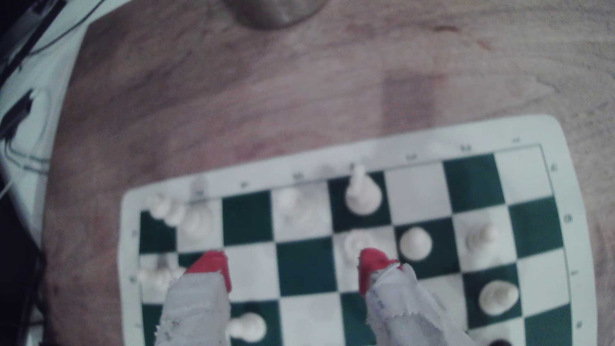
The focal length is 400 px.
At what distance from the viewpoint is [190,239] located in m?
0.266

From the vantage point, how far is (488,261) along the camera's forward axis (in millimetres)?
219

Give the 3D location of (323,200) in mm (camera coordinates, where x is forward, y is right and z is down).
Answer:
(255, 1, 13)

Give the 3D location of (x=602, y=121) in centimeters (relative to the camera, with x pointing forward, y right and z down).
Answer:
(22.7, 21.7, -4.6)

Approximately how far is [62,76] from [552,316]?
1.899 ft

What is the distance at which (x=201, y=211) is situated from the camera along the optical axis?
0.263 meters

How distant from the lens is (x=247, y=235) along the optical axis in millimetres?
258

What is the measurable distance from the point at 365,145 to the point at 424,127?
42 mm

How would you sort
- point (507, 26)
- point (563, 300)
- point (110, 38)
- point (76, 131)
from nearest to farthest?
point (563, 300) < point (507, 26) < point (76, 131) < point (110, 38)

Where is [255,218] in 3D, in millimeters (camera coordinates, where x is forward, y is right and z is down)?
(261, -45, 25)

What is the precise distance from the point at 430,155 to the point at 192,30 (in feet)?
0.831

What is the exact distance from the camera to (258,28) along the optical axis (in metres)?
0.318

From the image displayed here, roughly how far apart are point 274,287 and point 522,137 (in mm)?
194

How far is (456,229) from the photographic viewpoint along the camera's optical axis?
0.757ft

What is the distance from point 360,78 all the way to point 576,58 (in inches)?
7.55

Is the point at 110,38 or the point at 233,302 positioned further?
the point at 110,38

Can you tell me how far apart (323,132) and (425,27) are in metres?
0.123

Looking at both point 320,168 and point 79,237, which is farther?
point 79,237

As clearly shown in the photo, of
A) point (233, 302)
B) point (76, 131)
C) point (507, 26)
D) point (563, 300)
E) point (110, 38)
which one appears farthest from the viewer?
point (110, 38)

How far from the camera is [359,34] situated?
0.296 metres

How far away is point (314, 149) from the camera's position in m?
0.270

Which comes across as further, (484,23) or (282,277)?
(484,23)

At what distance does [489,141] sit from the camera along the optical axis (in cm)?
24.4
